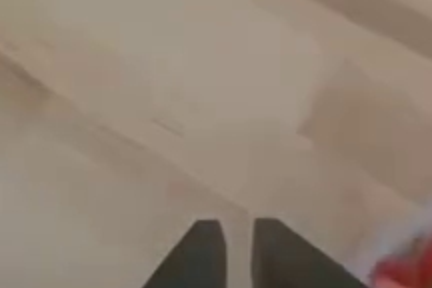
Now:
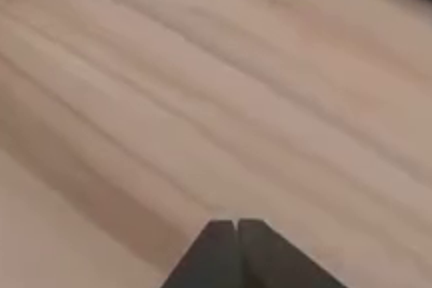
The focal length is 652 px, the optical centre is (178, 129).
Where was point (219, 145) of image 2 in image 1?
out of view
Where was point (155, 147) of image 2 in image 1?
out of view
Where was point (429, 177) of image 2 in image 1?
out of view
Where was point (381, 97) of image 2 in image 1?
out of view
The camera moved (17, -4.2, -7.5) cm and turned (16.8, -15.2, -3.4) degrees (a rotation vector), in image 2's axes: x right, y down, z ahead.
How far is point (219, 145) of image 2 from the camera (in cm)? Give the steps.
Match in image 1: out of view, so can't triangulate
Estimated depth ≈ 41.9 cm
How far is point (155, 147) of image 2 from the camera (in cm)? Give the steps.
Match in image 1: out of view, so can't triangulate
Estimated depth ≈ 42.1 cm
